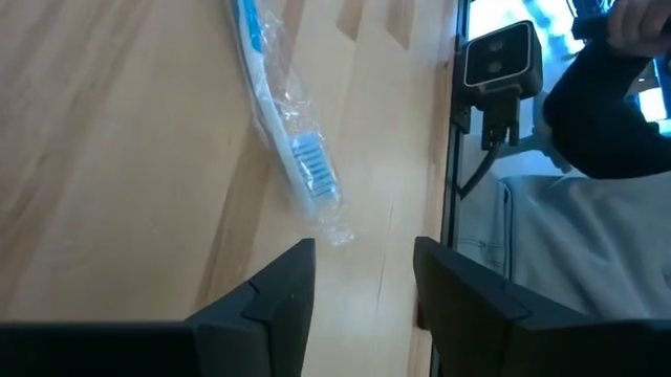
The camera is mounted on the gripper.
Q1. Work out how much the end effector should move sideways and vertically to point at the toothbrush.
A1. left by 0.025 m; up by 0.024 m

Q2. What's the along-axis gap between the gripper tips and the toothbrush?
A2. 0.038 m

